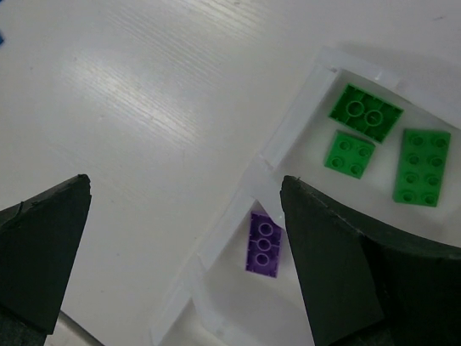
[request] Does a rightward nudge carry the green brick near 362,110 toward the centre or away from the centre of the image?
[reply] away from the centre
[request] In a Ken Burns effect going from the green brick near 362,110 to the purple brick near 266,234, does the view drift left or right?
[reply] left
